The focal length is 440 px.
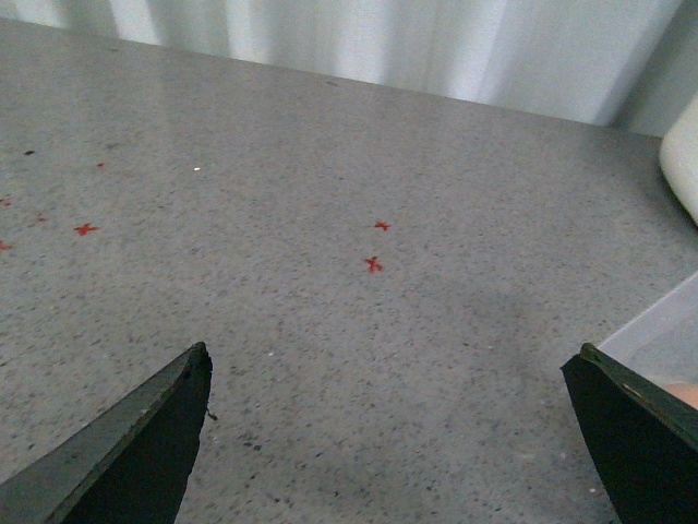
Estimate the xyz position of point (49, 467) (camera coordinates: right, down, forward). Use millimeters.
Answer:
(-43, 29, 63)

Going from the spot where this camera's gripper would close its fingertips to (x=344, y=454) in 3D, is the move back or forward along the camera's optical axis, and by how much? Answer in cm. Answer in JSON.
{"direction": "forward", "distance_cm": 11.2}

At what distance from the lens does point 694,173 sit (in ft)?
1.244

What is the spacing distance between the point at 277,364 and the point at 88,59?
0.518 metres

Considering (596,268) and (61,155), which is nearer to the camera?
(596,268)

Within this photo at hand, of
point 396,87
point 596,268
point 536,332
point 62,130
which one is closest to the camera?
point 536,332

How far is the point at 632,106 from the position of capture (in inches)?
21.12

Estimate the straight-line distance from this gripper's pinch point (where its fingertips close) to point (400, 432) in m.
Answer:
0.140

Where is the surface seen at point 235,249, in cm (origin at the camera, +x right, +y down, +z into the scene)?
(-8.2, -1.4, 31.5)

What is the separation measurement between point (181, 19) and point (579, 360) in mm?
639

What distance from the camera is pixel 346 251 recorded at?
1.068 ft

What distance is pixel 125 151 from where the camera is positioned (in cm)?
39.5

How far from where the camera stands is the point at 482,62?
0.533 metres

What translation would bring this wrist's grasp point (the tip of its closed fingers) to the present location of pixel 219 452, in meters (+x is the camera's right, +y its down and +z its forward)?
(-0.071, 0.067, 0.107)

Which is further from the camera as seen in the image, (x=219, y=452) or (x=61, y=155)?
(x=61, y=155)

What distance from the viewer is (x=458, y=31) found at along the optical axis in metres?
0.515

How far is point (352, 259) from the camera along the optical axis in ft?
1.050

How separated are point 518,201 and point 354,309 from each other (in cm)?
21.3

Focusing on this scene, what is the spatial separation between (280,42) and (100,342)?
46.4 cm

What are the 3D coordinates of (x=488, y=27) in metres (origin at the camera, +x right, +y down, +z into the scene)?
(0.164, -0.283, 0.507)

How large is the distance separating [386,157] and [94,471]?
0.409m

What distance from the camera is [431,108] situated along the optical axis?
0.544m

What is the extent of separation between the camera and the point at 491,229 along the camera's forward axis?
365mm

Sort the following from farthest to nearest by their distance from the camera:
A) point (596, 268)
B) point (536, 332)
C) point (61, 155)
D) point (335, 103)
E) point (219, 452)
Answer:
1. point (335, 103)
2. point (61, 155)
3. point (596, 268)
4. point (536, 332)
5. point (219, 452)

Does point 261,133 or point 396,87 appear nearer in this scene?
point 261,133

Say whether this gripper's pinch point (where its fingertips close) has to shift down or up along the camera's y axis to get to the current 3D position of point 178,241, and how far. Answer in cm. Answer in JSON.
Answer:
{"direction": "up", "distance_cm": 4.1}

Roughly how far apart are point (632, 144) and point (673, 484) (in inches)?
22.62
